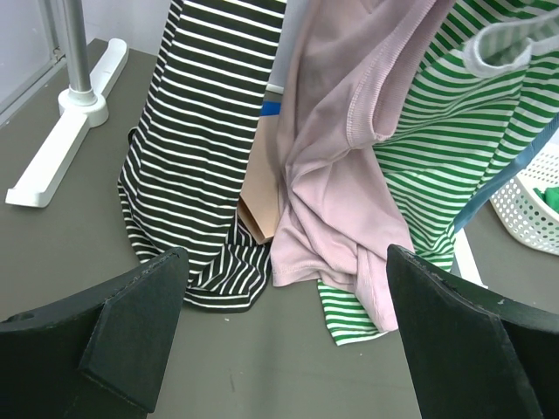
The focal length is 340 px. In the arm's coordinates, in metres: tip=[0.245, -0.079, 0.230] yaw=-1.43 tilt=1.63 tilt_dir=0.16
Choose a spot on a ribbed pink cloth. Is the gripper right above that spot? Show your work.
Ribbed pink cloth: pixel (360, 50)
Spot straight below the gripper: (215, 392)
Gap right in the image ≈ 0.057 m
Gap up in the image ≈ 0.205 m
Image right, in the arm's axes = (cos(yaw), sin(yaw)) = (cos(-1.43), sin(-1.43)) = (0.140, -0.990)
Image up, in the arm's axes = (-sin(yaw), cos(yaw)) = (0.990, 0.140)
Move = gap right · image right + gap up · image up = 0.057 · (0.140, -0.990) + 0.205 · (0.990, 0.140) = (0.211, -0.028) m
Target = tip + move = (0.245, -0.079) + (0.211, -0.028) = (0.456, -0.107) m
Distance to move = √(0.211² + (-0.028)²) = 0.213 m
Lined up (within 0.02 m)? 0.213 ≥ 0.02, so no
